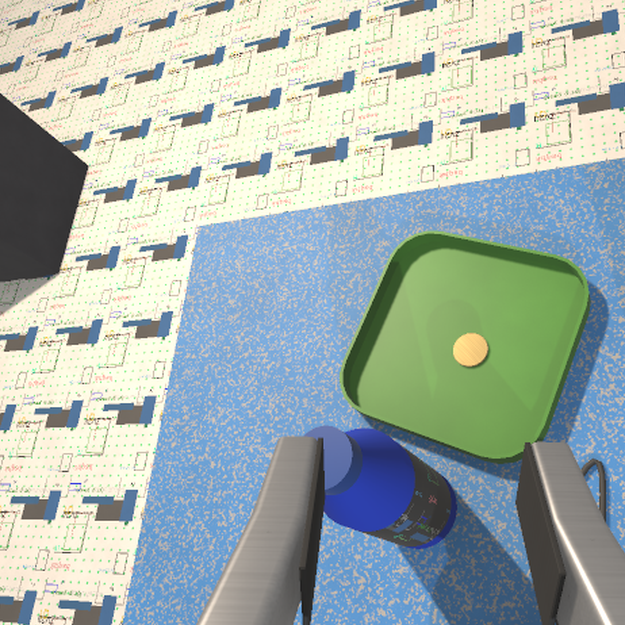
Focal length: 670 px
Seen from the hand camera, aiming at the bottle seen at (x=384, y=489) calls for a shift down.
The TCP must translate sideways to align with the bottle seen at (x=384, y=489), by 9 mm to the left.
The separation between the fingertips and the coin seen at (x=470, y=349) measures 312 mm.
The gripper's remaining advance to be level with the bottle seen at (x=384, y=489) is 126 mm.
